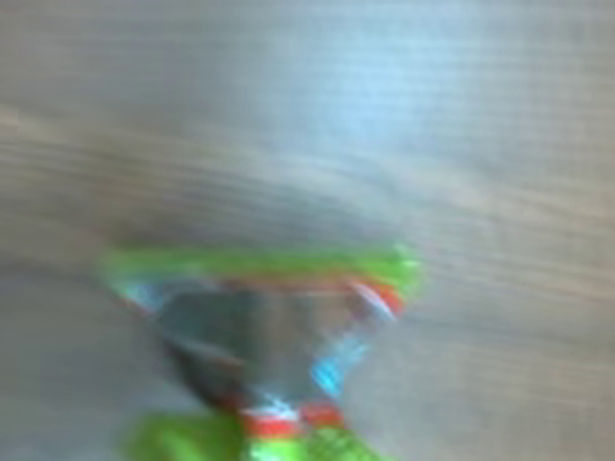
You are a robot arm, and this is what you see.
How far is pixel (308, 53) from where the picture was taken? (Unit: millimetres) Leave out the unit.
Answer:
362
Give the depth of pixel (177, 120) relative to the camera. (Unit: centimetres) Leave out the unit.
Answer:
35.9
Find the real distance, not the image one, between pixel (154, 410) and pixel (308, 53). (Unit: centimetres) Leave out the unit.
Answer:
19.5
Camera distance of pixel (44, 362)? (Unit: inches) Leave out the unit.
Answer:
14.3
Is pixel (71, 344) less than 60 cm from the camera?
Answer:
yes
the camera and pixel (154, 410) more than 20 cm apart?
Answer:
yes
